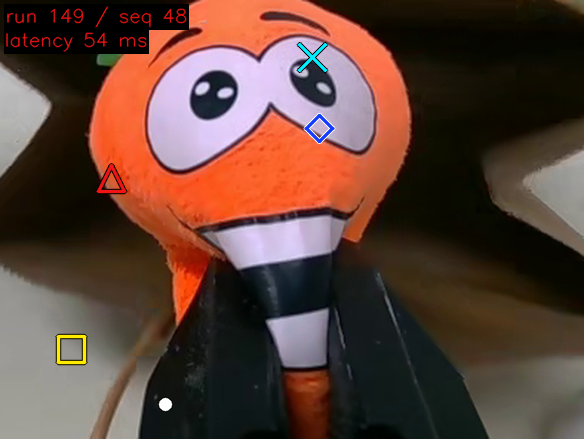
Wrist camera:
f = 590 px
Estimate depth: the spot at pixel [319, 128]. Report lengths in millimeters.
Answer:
87 mm
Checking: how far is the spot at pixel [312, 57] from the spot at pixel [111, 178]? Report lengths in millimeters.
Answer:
39 mm
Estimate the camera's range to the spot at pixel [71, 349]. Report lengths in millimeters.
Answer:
234 mm
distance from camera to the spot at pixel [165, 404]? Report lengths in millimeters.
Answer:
64 mm
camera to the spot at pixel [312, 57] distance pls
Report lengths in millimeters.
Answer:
94 mm
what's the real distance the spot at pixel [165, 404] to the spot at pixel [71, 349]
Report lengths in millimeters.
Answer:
189 mm
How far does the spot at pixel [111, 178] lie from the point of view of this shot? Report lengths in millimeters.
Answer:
99 mm
